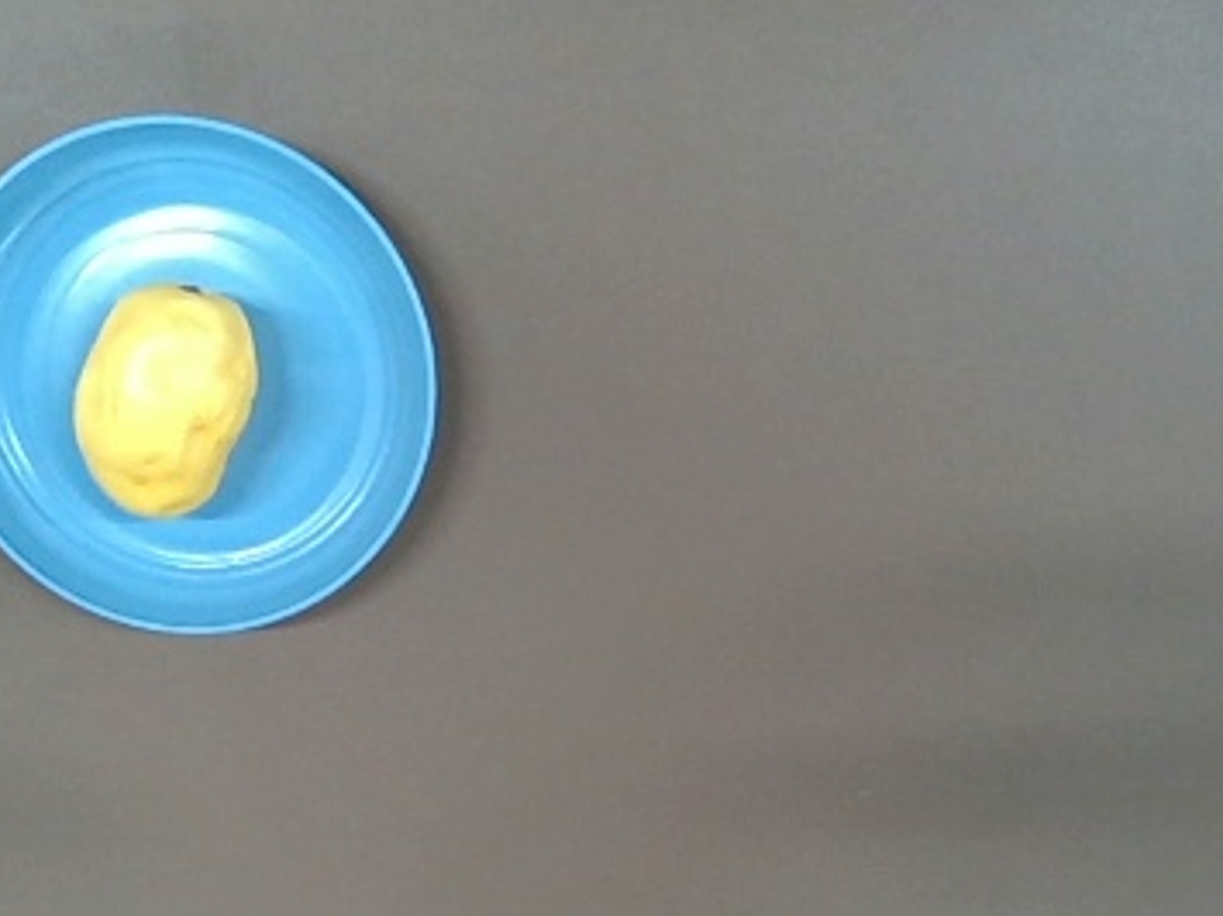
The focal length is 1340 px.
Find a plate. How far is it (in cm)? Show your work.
Location: (115, 208)
Opposite edges: (180, 118), (180, 631)
Apparent size = 631 - 118 = 513 px
Real size ~ 20.2 cm
Depth = focal length * real size / apparent size = 1340 * 20.2 / 513 = 52.8 cm
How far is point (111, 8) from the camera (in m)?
0.506
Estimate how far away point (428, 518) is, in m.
0.558
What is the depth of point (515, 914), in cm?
60.9
